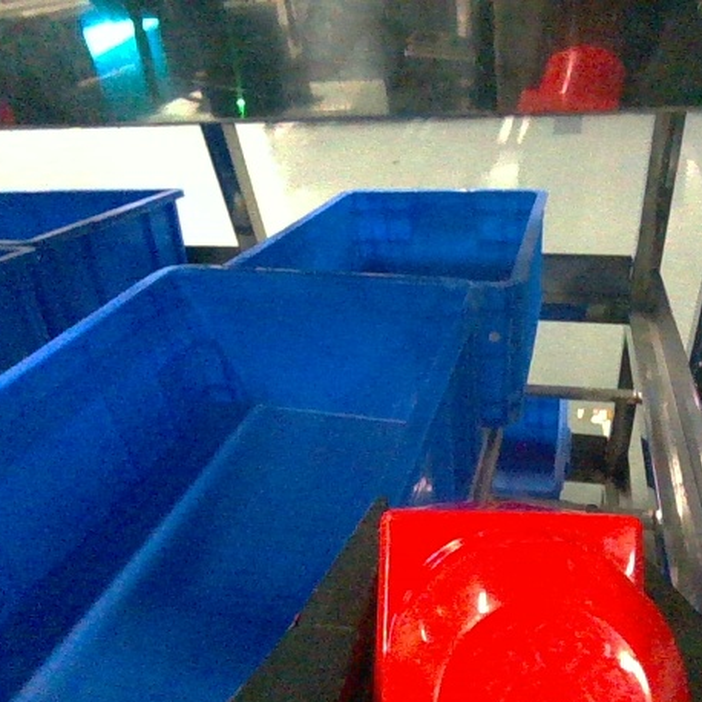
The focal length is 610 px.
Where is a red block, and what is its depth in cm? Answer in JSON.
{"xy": [518, 629], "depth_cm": 6.4}
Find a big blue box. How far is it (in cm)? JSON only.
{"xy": [112, 445], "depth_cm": 54.7}
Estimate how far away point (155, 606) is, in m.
0.47
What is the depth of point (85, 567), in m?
0.50
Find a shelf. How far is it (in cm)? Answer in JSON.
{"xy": [679, 399], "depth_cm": 68.4}
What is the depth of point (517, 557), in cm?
7.0
